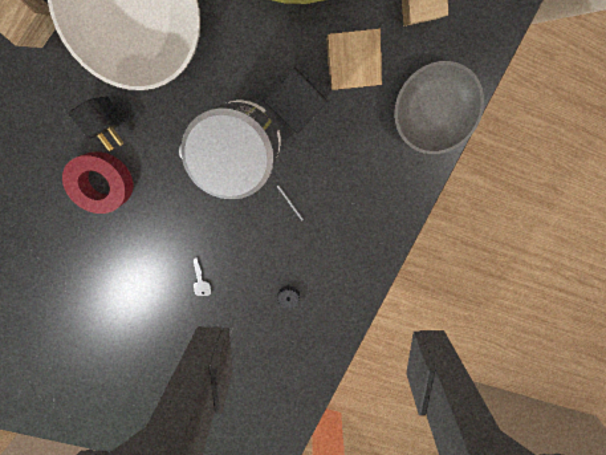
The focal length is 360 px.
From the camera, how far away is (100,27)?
330mm

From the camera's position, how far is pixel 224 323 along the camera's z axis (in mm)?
471

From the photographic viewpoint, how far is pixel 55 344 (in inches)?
19.36

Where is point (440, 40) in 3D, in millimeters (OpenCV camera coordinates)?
(129, -174, 332)

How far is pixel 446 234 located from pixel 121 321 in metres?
1.04

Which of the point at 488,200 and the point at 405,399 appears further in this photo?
the point at 405,399

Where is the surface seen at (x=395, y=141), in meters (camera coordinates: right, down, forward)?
(0.096, -0.089, 0.371)

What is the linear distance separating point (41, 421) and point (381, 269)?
1.801ft

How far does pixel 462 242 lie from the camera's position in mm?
1229

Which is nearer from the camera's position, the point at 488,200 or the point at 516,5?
the point at 516,5

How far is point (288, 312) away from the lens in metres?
0.46

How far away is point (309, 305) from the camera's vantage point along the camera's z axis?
45.7 centimetres

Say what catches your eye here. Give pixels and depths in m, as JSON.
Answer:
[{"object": "block", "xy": [424, 1], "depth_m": 0.298}, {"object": "cube", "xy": [354, 59], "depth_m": 0.302}, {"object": "plug", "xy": [98, 118], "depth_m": 0.335}, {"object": "gear", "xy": [288, 296], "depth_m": 0.440}, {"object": "can", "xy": [232, 147], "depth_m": 0.256}, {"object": "bowl", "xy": [439, 108], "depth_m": 0.352}]

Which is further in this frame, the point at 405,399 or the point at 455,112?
the point at 405,399

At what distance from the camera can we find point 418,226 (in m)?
0.41

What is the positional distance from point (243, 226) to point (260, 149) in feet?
0.56

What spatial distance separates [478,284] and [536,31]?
0.82 metres

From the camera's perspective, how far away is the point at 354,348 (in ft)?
1.59
